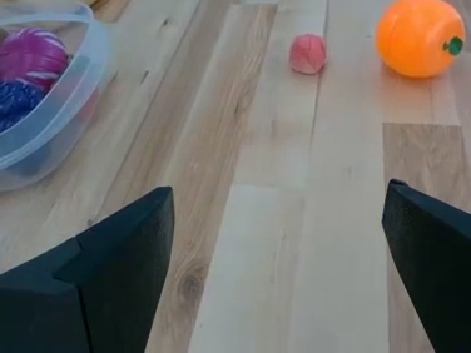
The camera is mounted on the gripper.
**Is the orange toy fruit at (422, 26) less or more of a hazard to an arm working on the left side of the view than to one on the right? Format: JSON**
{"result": "less"}

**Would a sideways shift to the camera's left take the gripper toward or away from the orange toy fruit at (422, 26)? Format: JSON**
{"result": "away from"}

